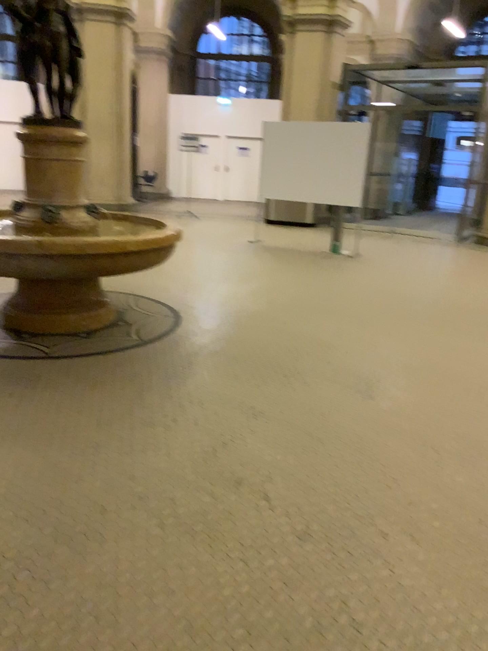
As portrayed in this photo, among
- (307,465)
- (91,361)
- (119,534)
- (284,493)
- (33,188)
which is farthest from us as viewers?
(33,188)

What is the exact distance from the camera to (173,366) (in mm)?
3648

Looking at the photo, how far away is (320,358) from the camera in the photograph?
3928 millimetres

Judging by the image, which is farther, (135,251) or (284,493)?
(135,251)

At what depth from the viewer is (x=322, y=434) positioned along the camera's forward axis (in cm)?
282

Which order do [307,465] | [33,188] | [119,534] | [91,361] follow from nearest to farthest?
1. [119,534]
2. [307,465]
3. [91,361]
4. [33,188]

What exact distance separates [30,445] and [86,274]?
147cm

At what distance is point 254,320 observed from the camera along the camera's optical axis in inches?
185

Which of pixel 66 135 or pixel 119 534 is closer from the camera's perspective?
pixel 119 534

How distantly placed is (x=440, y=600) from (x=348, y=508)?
0.51 meters

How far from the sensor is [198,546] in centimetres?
196

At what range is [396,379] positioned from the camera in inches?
143

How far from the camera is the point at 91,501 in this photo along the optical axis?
2.18 m

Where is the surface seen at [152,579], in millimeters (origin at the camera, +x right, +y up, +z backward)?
(-300, -867, -1794)

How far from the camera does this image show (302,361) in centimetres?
386

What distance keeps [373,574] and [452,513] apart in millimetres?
552

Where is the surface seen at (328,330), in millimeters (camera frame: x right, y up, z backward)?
(717, -103, -4566)

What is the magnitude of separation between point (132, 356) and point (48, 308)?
859mm

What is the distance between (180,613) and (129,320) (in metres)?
3.03

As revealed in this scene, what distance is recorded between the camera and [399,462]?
2.60 metres

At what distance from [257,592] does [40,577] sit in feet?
2.34

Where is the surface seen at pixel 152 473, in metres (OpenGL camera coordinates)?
(-0.40, -0.68, -2.39)

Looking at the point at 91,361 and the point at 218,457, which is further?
the point at 91,361
